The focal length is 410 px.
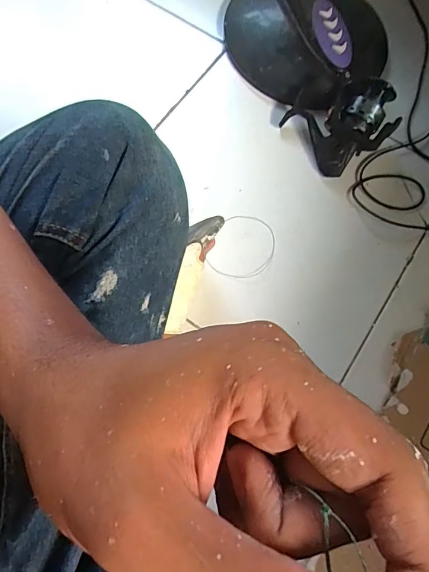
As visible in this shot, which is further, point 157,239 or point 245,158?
point 245,158

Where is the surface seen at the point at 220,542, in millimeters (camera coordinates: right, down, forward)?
(2, 64, 103)

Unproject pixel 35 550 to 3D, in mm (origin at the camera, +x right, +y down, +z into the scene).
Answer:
(-140, 207, 320)

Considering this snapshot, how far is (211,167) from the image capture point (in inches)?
22.59

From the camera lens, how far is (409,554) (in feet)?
0.321

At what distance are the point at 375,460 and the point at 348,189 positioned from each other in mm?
529

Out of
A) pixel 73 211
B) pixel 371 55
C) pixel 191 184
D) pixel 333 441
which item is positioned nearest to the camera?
pixel 333 441

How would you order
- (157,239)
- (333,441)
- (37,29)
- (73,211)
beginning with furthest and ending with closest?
(37,29), (157,239), (73,211), (333,441)

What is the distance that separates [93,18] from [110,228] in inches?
27.47

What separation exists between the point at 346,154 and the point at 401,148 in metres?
0.103

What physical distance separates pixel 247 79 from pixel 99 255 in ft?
1.510

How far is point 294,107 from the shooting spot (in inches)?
23.45

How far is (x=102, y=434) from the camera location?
4.69 inches

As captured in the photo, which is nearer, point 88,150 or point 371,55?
point 88,150

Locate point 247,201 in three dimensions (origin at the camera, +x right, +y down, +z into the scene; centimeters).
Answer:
(4.6, -11.7, 56.9)

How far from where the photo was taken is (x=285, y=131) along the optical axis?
60.3cm

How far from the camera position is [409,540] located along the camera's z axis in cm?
9.8

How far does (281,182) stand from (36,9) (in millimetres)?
585

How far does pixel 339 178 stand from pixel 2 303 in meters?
0.510

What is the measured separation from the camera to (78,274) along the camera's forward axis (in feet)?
0.954

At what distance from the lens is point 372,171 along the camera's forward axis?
1.928 ft

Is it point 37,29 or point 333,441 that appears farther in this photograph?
point 37,29

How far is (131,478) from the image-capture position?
10.9cm
